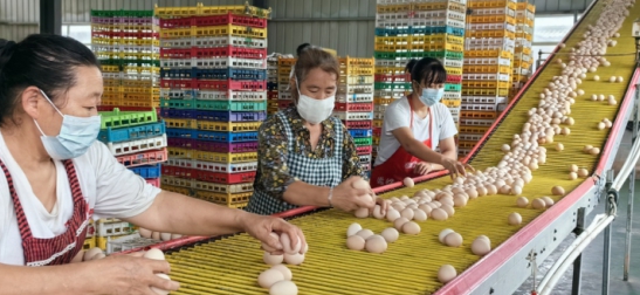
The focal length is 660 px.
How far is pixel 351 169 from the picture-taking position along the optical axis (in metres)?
3.40

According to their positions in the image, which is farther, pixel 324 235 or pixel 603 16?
pixel 603 16

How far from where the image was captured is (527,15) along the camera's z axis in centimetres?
1046

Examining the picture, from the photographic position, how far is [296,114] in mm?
3147

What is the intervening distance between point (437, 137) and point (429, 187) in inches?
50.2

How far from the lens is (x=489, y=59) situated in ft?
30.4

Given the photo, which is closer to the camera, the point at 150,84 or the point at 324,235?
the point at 324,235

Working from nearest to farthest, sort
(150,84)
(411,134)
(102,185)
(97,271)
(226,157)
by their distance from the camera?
(97,271), (102,185), (411,134), (226,157), (150,84)

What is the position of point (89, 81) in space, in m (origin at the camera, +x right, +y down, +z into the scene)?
(-0.60, -0.17, 1.72)

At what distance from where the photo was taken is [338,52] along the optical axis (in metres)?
16.5

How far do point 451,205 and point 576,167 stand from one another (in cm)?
172

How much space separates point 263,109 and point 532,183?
405cm

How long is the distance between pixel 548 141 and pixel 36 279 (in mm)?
4601

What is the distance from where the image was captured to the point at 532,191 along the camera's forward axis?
147 inches

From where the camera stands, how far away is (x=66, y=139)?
5.59 ft

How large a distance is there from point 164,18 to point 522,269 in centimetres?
598

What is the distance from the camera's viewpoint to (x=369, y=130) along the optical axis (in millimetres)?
9312

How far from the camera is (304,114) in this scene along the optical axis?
3.10 meters

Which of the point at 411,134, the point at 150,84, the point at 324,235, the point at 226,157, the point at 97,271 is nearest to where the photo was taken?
the point at 97,271

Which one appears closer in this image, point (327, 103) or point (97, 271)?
point (97, 271)

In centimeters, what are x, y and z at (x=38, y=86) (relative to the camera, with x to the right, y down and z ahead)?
(-71, -15, 165)

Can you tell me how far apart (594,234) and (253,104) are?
492 centimetres

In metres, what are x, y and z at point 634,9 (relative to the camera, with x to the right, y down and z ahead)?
(4.18, -1.82, 8.90)
